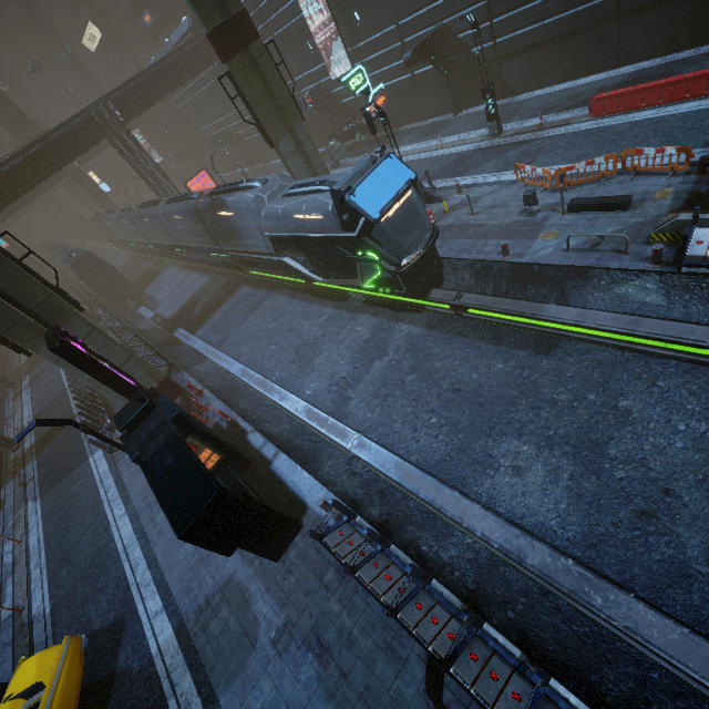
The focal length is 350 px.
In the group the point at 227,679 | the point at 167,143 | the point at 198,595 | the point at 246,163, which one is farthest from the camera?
the point at 167,143

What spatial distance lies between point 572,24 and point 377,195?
656 inches

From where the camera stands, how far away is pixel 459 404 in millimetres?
11328

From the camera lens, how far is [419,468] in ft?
32.2

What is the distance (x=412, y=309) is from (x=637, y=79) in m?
15.5

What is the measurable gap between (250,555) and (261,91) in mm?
19239

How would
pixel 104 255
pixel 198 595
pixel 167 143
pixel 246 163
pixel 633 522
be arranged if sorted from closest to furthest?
pixel 633 522 < pixel 198 595 < pixel 246 163 < pixel 167 143 < pixel 104 255

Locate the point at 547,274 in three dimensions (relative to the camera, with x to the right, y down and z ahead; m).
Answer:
(6.58, -2.73, 12.06)

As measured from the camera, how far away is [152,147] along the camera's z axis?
61.0 m

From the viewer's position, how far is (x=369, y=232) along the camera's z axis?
12.0 m

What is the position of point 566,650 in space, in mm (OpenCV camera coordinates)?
(3934, 5496, 6574)

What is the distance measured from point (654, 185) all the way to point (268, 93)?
55.1 feet

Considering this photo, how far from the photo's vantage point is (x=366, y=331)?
15.8 m

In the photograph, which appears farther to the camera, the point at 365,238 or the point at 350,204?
the point at 365,238

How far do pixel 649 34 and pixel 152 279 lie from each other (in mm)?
41795

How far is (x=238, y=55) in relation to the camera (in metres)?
15.6

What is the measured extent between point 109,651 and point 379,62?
112 ft

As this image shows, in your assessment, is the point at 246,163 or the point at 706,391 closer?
the point at 706,391

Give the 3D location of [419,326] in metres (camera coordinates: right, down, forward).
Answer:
(2.64, -1.15, 14.46)

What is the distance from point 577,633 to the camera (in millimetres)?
6812

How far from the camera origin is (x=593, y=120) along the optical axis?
16219 millimetres

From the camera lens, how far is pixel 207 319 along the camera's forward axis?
966 inches
